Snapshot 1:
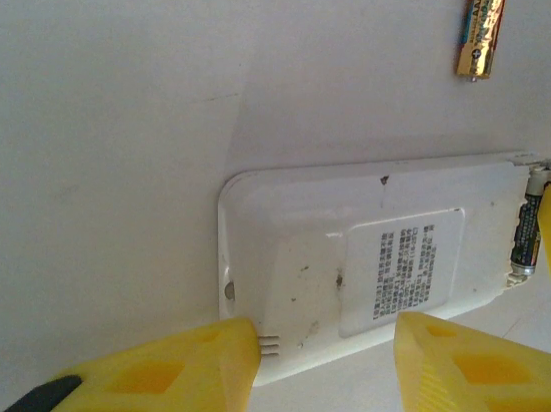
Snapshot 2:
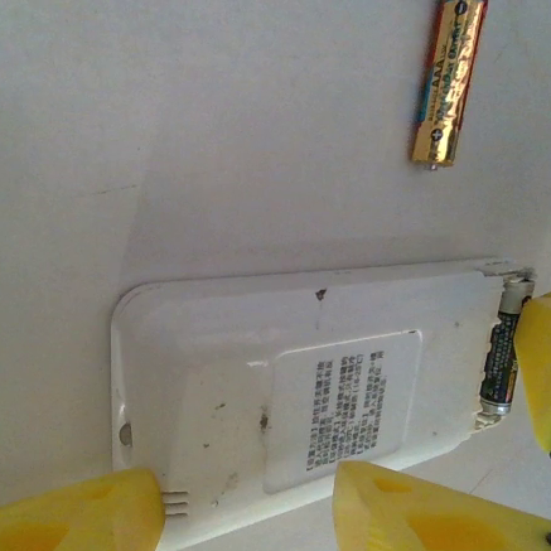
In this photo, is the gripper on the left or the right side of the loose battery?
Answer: left
